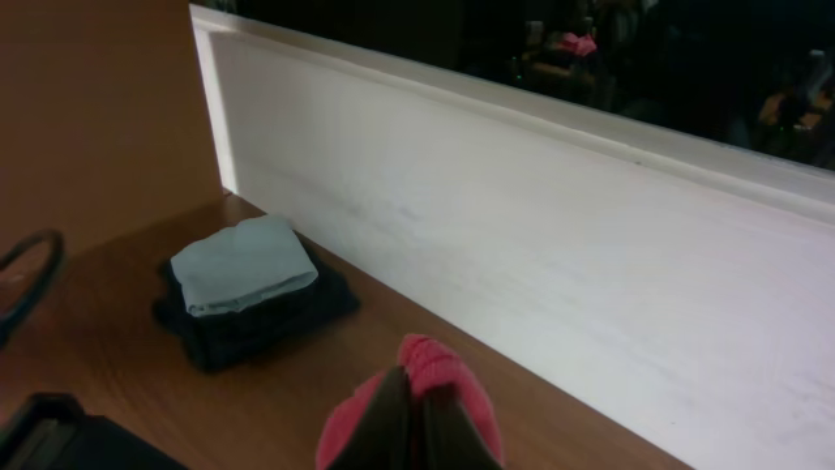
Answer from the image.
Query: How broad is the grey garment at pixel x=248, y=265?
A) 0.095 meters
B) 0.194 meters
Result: B) 0.194 meters
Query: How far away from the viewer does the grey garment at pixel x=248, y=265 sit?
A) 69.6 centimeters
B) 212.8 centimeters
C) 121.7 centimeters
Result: A) 69.6 centimeters
